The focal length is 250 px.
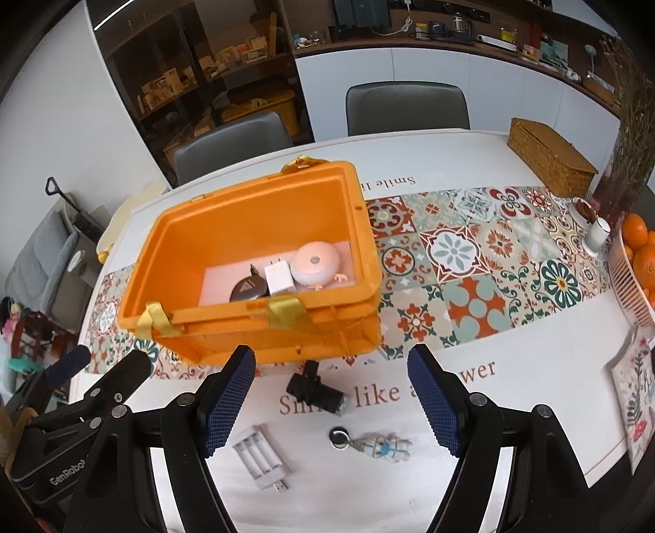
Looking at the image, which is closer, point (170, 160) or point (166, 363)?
point (166, 363)

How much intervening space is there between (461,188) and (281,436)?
0.527 meters

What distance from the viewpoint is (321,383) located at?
0.272 metres

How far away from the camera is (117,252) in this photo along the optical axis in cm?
55.5

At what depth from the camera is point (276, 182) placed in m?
0.293

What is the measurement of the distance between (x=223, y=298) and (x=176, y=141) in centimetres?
124.3

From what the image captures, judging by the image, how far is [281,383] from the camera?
0.299m

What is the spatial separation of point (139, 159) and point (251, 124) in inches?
50.71

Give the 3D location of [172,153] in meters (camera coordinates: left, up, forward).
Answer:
(0.880, 0.711, 1.061)

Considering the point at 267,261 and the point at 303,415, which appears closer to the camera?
the point at 303,415

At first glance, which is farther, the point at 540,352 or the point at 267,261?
the point at 267,261

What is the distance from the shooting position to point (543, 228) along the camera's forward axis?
354mm

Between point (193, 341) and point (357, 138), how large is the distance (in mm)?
617

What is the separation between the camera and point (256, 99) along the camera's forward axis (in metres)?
1.073

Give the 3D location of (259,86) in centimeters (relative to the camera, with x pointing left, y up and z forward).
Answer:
(41.5, 113.3, 109.4)

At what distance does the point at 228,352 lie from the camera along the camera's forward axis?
313 millimetres

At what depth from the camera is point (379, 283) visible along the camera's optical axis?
0.607 ft
